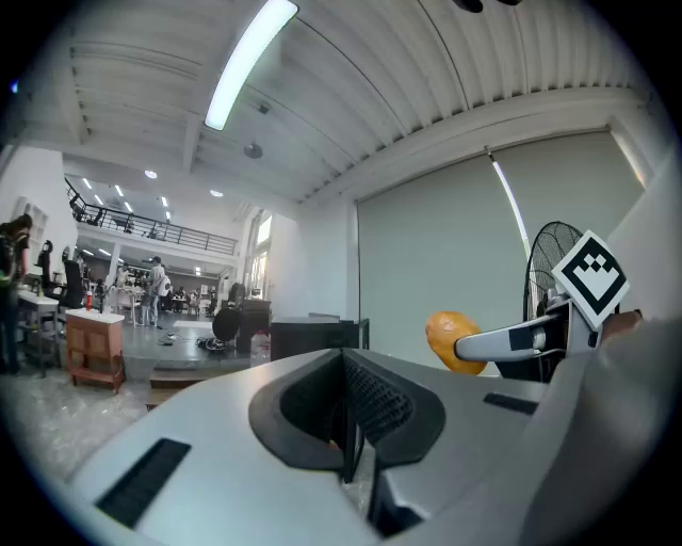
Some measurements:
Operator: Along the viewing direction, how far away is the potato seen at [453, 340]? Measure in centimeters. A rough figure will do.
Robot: 16 cm
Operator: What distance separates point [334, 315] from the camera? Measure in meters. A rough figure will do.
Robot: 2.05 m
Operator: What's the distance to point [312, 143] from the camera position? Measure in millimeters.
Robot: 1729 mm
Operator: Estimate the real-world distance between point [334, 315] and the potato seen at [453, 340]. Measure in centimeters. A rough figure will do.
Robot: 197 cm
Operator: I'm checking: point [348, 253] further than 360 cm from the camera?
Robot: no
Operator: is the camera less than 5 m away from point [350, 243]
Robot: yes
